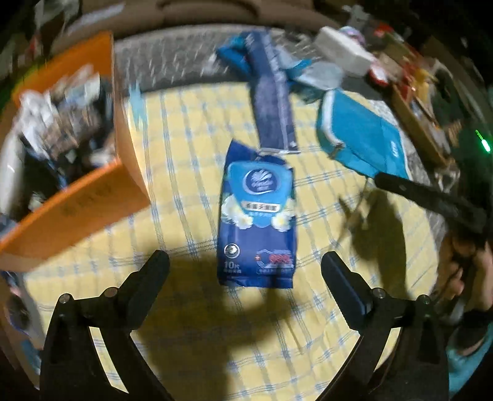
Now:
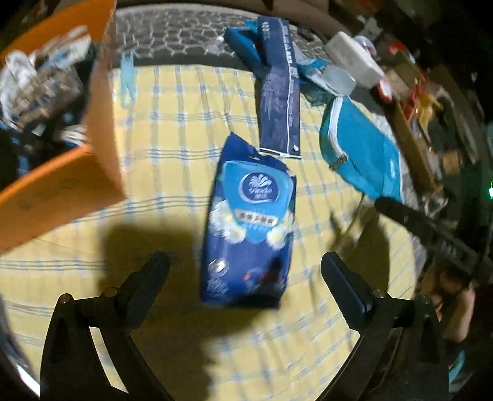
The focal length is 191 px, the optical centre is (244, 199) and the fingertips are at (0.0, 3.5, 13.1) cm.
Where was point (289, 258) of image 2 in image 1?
[295, 239]
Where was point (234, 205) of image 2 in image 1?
[240, 197]
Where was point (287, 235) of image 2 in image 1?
[291, 219]
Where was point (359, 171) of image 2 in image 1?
[359, 157]
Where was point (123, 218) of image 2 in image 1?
[148, 220]
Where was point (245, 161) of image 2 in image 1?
[246, 161]
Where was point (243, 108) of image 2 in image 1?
[241, 116]
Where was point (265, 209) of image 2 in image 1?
[268, 198]
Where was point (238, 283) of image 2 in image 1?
[250, 264]
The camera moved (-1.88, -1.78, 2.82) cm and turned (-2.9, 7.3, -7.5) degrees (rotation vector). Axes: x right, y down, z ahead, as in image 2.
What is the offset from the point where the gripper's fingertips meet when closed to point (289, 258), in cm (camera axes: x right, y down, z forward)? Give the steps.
Same point in image 1: (295, 239)
Lens distortion: small
Corrected for the turn = (295, 239) rotated by (2.9, -7.3, 7.5) degrees = (265, 233)
Disparity in y = 233 - 258 = -25 px
Pixels from centre = 233 - 199 = 34 px
Depth = (focal length * move down - pixels from centre * move ahead) / disparity = (191 * (-1.78) - 34 * 2.82) / (-25) = (-339.98 - 95.88) / (-25) = -435.86 / (-25) = 17.4 cm
Right of the camera ~ 4.3 cm
Down from the camera ~ 5.7 cm
From the fingertips = (right, down, depth) - fingertips = (4.3, 5.7, 17.4) - (0.0, 3.5, 13.1) = (4.3, 2.2, 4.3) cm
Between the fingers? no
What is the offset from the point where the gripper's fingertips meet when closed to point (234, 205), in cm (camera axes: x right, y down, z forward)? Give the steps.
Same point in image 1: (240, 197)
Lens distortion: small
Corrected for the turn = (240, 197) rotated by (2.9, -7.3, 7.5) degrees = (216, 185)
Disparity in y = 185 - 205 = -20 px
Pixels from centre = 185 - 199 = -14 px
Depth = (focal length * move down - pixels from centre * move ahead) / disparity = (191 * (-1.78) - (-14) * 2.82) / (-20) = (-339.98 - (-39.48)) / (-20) = -300.5 / (-20) = 15.0 cm
Right of the camera = (x - centre x) * depth / focal length = (234 - 244) * 15.0 / 191 = -0.8 cm
Down from the camera = (y - centre y) * depth / focal length = (205 - 199) * 15.0 / 191 = 0.5 cm
From the fingertips = (right, down, depth) - fingertips = (-0.8, 0.5, 15.0) - (0.0, 3.5, 13.1) = (-0.8, -3.0, 1.9) cm
Between the fingers? no
